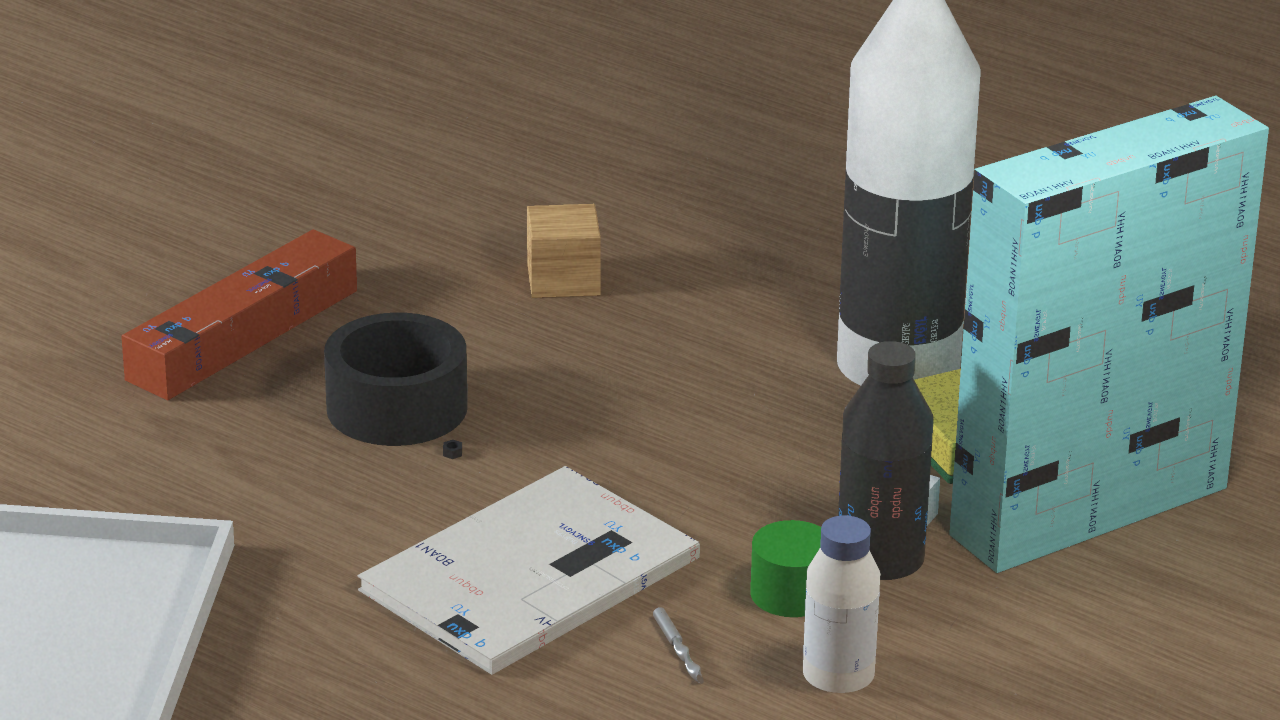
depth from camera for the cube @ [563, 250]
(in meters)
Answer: 2.57
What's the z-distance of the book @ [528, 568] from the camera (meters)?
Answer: 2.27
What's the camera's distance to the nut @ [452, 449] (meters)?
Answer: 2.40
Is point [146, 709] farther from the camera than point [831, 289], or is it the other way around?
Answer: point [831, 289]
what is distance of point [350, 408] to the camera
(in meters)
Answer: 2.41
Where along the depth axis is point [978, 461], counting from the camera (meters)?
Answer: 2.27
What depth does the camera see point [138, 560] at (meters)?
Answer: 2.29
